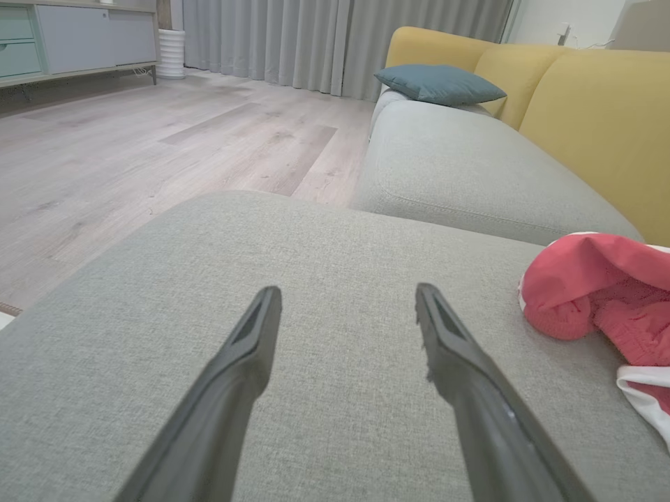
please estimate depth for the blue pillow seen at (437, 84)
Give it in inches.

The depth is 60.8 in.

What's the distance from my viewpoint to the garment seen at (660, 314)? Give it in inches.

8.9 in.

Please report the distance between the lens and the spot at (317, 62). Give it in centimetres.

Its depth is about 342.5 cm.

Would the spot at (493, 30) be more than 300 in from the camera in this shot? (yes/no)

no

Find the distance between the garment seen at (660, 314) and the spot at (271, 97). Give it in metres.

approx 3.105 m

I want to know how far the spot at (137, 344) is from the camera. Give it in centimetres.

It's roughly 22.7 cm from the lens.

